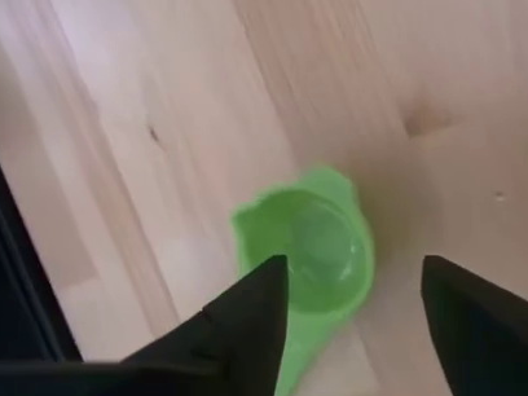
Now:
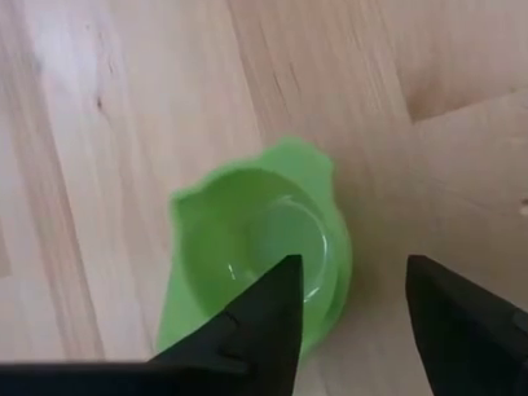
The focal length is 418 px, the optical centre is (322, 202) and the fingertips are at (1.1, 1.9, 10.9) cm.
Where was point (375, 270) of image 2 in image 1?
[391, 251]
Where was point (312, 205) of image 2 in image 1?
[342, 212]
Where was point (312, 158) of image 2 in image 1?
[338, 181]
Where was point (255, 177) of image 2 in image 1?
[297, 195]
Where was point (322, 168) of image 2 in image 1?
[347, 188]
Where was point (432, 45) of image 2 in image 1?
[420, 78]
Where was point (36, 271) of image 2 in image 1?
[118, 270]
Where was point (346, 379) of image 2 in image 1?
[382, 337]
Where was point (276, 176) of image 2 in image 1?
[313, 194]
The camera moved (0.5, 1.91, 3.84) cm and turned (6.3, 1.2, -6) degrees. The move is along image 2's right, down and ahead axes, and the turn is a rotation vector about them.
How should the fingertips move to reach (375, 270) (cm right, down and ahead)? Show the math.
In image 1: (391, 251)
Lens distortion: small
Corrected for the turn = (391, 251) rotated by (-6.3, -1.2, 6) degrees = (375, 305)
Shift in y = 305 - 270 = 35 px
Pixels from centre = 305 - 202 = 103 px
Depth = (focal length · move down - pixels from centre · move ahead) / shift = (418 · 1.91 - 103 · 3.84) / 35 = (798.38 - 395.52) / 35 = 402.86 / 35 = 11.5 cm
Right of the camera = (x - centre x) · depth / focal length = (375 - 322) · 11.5 / 418 = 1.5 cm
Down from the camera = (y - centre y) · depth / focal length = (270 - 202) · 11.5 / 418 = 1.9 cm
Offset = (right, down, depth) - fingertips = (1.5, 1.9, 11.5) - (1.1, 1.9, 10.9) = (0.4, 0.0, 0.6) cm
Between the fingers? maybe
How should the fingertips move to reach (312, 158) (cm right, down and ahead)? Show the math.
In image 1: (338, 181)
Lens distortion: small
Corrected for the turn = (338, 181) rotated by (-6.3, -1.2, 6) degrees = (329, 228)
Shift in y = 228 - 158 = 70 px
Pixels from centre = 228 - 202 = 26 px
Depth = (focal length · move down - pixels from centre · move ahead) / shift = (418 · 1.91 - 26 · 3.84) / 70 = (798.38 - 99.84) / 70 = 698.54 / 70 = 10.0 cm
Right of the camera = (x - centre x) · depth / focal length = (312 - 322) · 10.0 / 418 = -0.2 cm
Down from the camera = (y - centre y) · depth / focal length = (158 - 202) · 10.0 / 418 = -1.1 cm
Offset = (right, down, depth) - fingertips = (-0.2, -1.1, 10.0) - (1.1, 1.9, 10.9) = (-1.3, -3.0, -0.9) cm
Between the fingers? no
